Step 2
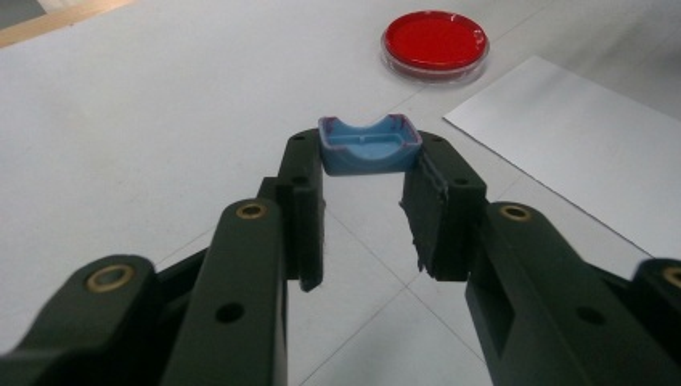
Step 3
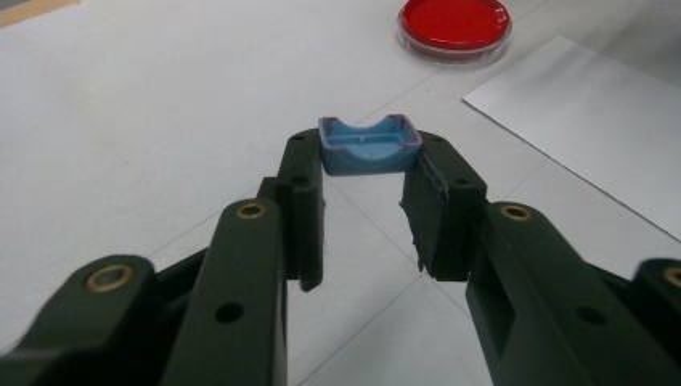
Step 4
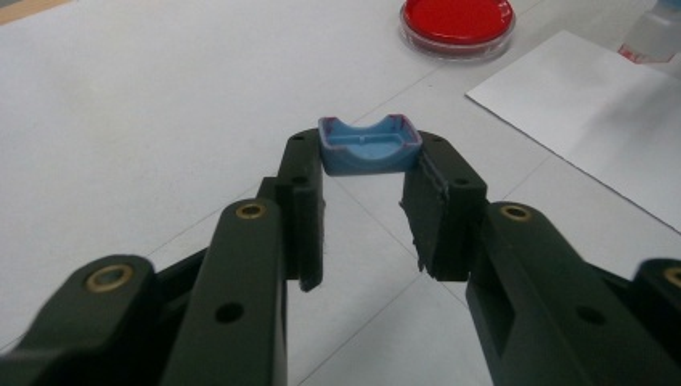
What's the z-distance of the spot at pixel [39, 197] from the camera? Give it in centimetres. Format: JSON {"result_cm": 18.8}
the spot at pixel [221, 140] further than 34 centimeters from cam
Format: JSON {"result": false}
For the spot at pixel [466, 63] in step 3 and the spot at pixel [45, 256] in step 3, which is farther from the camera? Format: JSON {"result": "spot at pixel [466, 63] in step 3"}
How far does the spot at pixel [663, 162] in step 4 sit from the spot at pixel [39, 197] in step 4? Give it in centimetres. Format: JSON {"result_cm": 33.3}
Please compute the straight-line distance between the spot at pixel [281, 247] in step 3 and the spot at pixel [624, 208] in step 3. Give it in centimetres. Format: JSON {"result_cm": 18.1}
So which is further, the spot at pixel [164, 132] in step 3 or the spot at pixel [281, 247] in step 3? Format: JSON {"result": "spot at pixel [164, 132] in step 3"}
